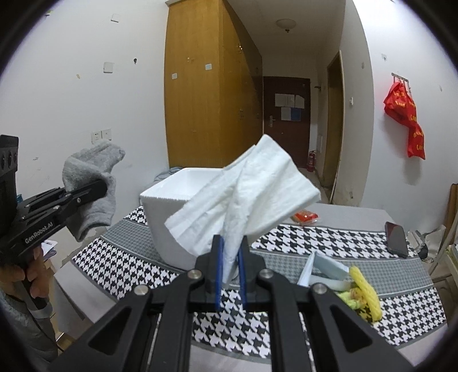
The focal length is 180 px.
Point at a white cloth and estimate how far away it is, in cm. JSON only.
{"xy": [261, 189], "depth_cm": 11.7}
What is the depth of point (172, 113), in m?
1.518
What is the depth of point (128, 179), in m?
1.259
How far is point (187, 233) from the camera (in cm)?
13.5
